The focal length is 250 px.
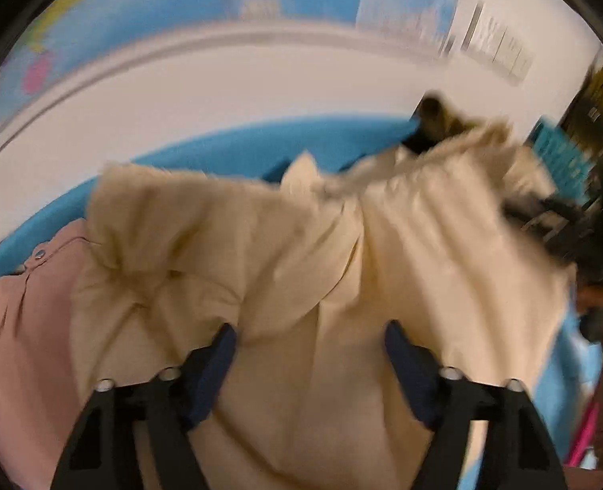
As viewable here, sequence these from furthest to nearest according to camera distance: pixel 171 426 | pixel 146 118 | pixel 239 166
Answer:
pixel 239 166
pixel 146 118
pixel 171 426

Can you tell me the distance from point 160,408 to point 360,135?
0.314 metres

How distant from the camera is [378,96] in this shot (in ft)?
0.818

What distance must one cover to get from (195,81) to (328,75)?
0.130 m

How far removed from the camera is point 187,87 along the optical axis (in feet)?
0.530

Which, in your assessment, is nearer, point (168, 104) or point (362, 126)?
point (168, 104)

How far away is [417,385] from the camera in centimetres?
7.1

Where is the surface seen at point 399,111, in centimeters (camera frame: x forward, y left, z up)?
(28.0, -13.2, 18.6)

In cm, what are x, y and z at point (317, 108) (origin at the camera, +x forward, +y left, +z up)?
(23.9, -1.6, 15.0)

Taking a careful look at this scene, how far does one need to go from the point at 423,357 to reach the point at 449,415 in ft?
0.105

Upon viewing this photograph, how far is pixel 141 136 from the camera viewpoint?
0.175m

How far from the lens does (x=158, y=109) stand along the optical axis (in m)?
0.164

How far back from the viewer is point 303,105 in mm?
230

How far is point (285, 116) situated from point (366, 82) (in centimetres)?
10.3

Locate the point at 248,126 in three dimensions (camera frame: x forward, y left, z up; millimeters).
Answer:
(224, 54, 120)

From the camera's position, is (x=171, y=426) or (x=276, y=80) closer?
(x=171, y=426)

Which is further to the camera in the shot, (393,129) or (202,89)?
(393,129)

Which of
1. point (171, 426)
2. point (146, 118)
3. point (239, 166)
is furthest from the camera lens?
point (239, 166)

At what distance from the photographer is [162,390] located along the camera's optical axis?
0.204 ft

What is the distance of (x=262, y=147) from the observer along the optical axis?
0.237 metres

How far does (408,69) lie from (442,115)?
8.6 cm

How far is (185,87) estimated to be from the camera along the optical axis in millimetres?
161
